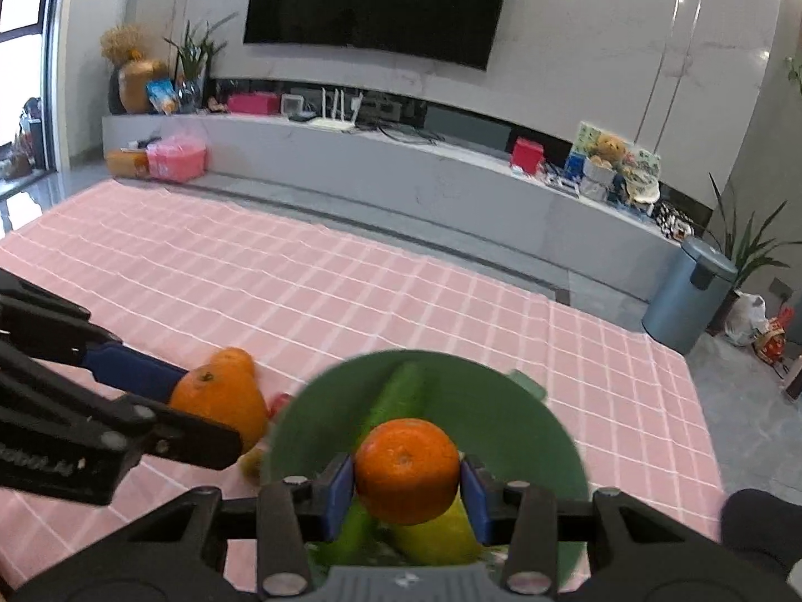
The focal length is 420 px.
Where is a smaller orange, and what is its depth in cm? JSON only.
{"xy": [407, 460], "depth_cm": 13.6}
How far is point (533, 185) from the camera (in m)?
1.487
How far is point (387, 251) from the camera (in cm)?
57.2
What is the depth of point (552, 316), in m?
0.533
